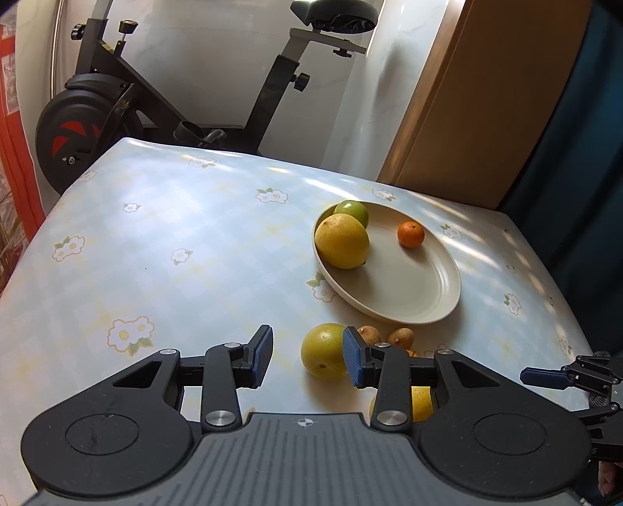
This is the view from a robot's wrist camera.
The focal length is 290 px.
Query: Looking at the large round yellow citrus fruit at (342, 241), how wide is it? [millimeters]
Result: 56 millimeters
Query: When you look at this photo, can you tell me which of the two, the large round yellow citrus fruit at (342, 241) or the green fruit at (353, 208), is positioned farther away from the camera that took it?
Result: the green fruit
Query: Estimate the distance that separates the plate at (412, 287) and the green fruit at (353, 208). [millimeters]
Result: 120 millimeters
